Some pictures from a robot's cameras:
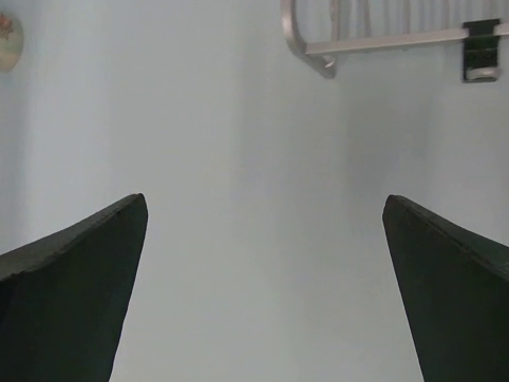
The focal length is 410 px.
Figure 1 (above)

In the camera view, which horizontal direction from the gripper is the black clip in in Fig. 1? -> right
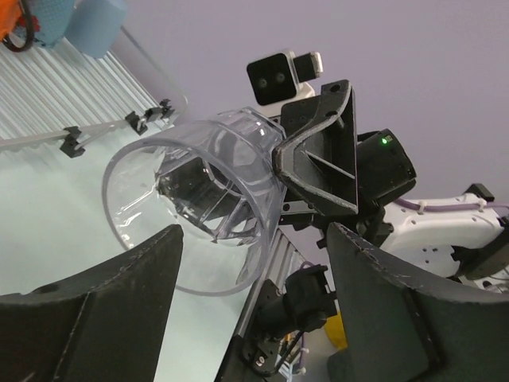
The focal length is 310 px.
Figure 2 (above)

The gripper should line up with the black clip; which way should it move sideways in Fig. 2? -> left
